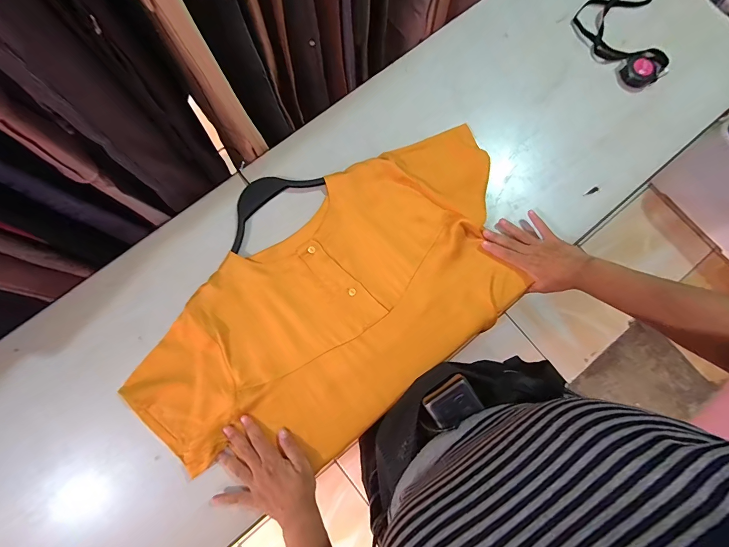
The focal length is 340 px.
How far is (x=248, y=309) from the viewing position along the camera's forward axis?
52.8 centimetres

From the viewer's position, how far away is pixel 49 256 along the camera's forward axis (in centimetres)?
51.8

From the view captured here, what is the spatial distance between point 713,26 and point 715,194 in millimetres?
832

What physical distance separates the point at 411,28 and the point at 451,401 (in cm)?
70.6

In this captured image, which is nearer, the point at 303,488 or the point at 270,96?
the point at 303,488

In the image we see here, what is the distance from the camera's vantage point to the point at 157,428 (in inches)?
19.50

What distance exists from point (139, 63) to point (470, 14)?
22.18 inches

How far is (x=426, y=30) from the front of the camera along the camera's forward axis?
699 mm

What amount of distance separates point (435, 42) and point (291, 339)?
1.863 ft

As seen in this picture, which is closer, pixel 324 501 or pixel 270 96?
pixel 270 96

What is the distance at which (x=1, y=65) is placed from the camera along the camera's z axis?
293 millimetres

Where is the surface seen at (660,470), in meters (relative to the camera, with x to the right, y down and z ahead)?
(0.180, 0.120, 0.208)

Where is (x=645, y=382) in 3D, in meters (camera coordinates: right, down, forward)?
(1.007, 0.392, 1.223)

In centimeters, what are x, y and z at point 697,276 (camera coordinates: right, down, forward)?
(137.2, 1.4, 140.7)

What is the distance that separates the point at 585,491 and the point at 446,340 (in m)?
0.316

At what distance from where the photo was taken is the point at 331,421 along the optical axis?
498mm

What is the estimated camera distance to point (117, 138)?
0.409 meters

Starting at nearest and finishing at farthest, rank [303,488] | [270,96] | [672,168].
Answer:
1. [303,488]
2. [270,96]
3. [672,168]

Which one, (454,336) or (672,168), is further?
(672,168)

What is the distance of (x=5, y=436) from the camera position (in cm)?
48.2

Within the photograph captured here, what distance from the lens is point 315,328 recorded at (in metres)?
0.529

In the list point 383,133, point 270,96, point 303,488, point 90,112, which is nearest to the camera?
point 90,112

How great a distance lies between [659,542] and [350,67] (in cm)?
69.9
